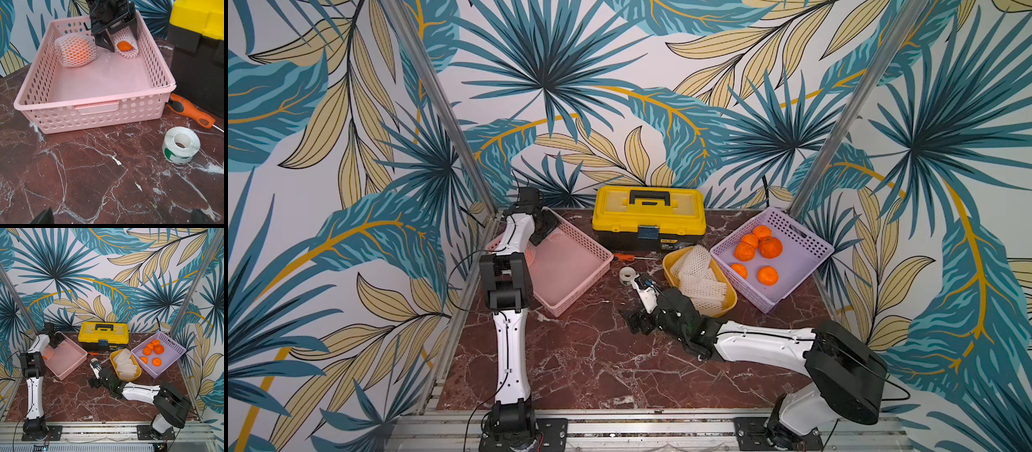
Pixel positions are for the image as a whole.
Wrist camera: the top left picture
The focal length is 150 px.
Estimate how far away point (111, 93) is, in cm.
35.4
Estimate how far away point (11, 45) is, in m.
0.468
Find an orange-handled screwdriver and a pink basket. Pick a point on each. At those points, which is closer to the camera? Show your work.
Orange-handled screwdriver: pixel (191, 113), depth ≈ 28.1 cm
Pink basket: pixel (95, 108), depth ≈ 24.2 cm
Comparison: 24.2 < 28.1
Closer: pink basket
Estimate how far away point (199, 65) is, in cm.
25.6
